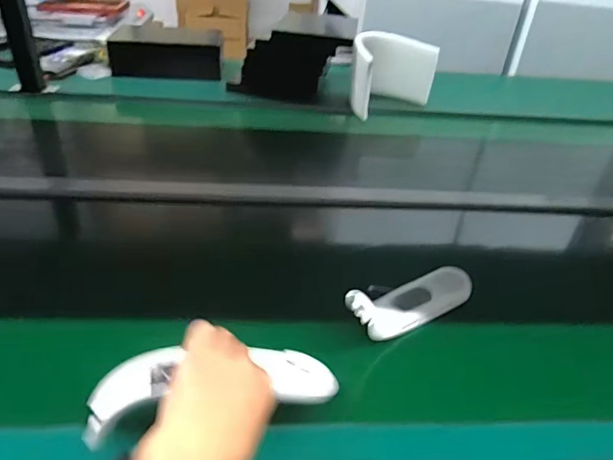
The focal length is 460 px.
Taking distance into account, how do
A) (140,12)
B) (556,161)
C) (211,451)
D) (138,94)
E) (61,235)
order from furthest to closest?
(140,12) → (556,161) → (138,94) → (61,235) → (211,451)

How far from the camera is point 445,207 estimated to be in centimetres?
148.5

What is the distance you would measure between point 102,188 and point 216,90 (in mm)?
368

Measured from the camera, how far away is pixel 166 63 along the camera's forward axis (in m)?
1.150

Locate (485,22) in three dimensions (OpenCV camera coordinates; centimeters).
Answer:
(54.0, -62.8, 140.1)

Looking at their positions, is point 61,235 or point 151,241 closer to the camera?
point 61,235

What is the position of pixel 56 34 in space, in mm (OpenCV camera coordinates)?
(-802, -627, 1490)

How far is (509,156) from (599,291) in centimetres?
58.4

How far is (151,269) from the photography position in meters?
1.153

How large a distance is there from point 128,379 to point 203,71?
0.949 m

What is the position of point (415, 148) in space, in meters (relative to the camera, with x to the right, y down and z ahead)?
(0.275, -0.206, 1.164)

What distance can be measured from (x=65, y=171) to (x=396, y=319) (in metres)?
1.011

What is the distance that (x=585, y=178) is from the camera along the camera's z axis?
1.540m

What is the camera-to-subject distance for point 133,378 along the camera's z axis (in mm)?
376

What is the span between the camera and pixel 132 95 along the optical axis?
1.119m

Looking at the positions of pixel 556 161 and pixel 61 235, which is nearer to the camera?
pixel 61 235

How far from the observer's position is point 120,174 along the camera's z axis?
1.245 m

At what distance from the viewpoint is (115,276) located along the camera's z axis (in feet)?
3.592

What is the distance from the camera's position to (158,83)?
3.792 feet

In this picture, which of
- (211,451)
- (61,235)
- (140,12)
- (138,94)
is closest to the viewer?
(211,451)

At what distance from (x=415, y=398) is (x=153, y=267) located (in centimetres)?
69.1
